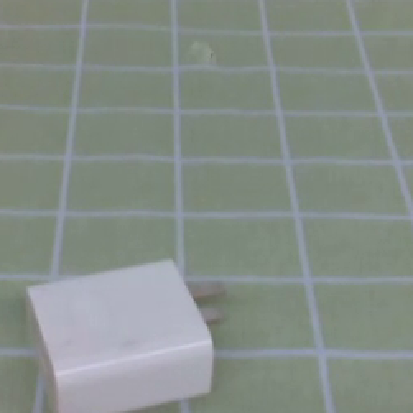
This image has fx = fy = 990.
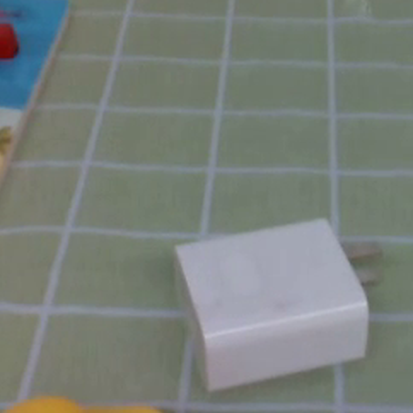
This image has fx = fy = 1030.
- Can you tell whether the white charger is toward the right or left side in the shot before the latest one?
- left
